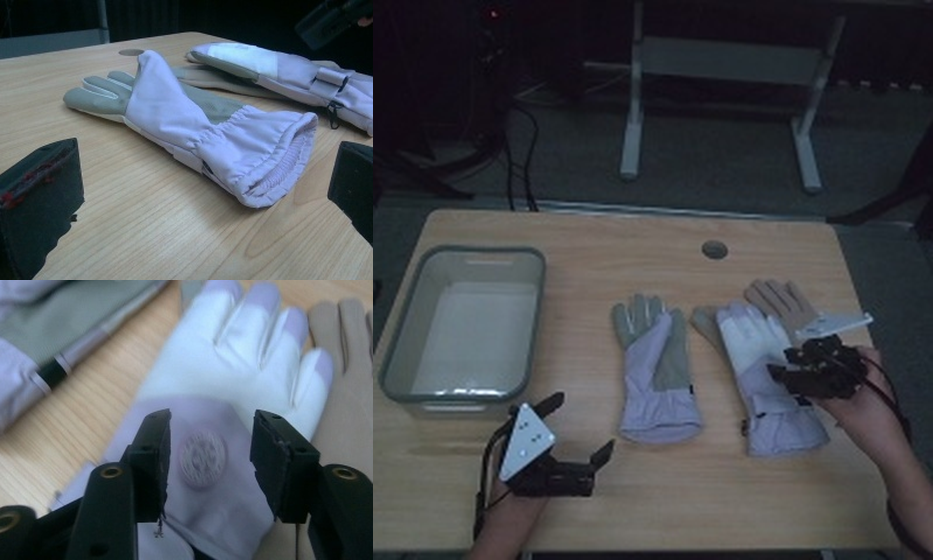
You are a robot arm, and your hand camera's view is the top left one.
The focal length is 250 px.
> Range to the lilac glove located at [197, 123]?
20 centimeters.
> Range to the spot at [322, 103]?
28 centimeters.
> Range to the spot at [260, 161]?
17 centimeters.
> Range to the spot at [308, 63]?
29 centimeters.
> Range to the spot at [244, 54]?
31 centimeters.
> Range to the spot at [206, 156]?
17 centimeters.
